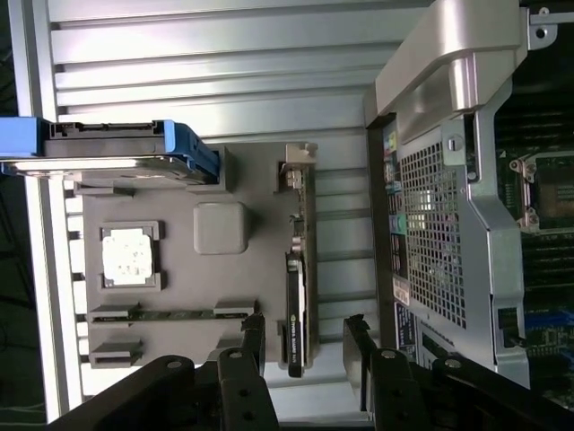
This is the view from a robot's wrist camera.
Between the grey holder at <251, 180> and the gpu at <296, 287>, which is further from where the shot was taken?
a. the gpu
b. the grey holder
b
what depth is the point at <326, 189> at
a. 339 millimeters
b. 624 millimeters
a
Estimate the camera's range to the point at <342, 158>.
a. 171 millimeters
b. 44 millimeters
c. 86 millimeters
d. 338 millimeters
d
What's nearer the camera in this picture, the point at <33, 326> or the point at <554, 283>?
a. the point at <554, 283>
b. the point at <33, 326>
a
